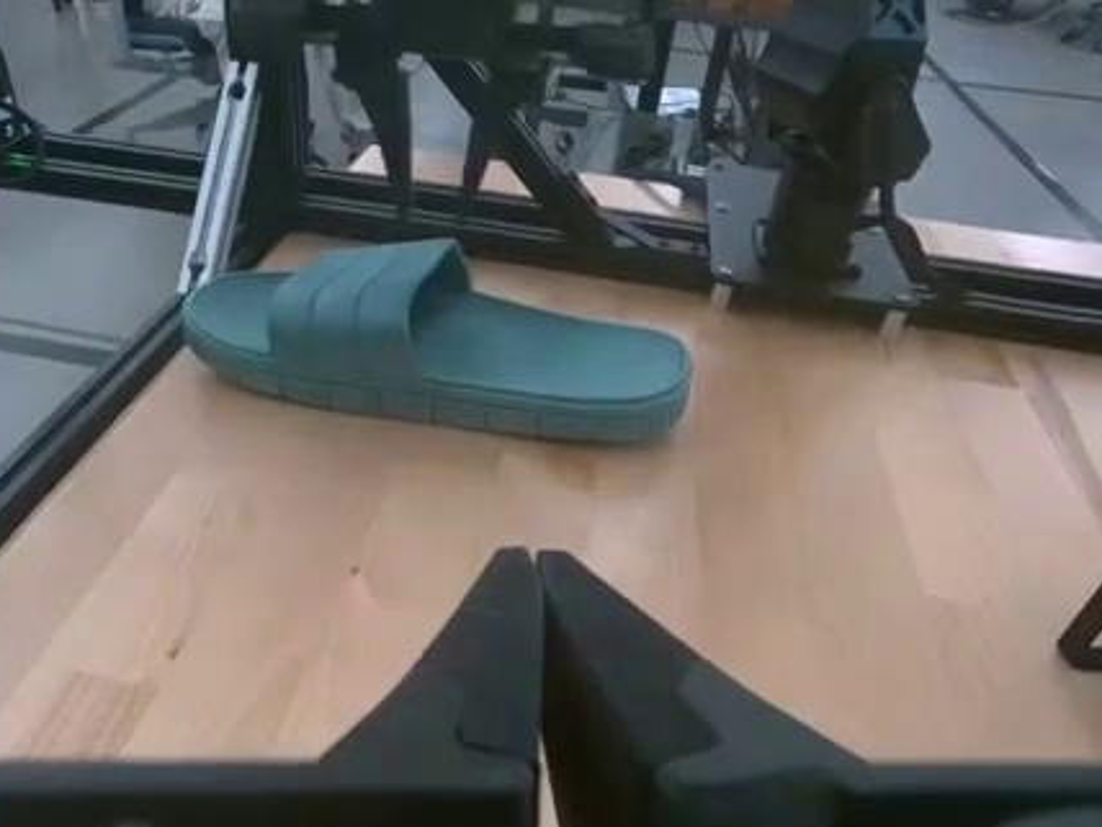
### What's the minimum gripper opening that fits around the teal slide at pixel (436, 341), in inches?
around 3.7 in

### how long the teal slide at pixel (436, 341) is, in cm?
around 26.1 cm

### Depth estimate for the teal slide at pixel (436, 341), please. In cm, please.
around 42.8 cm

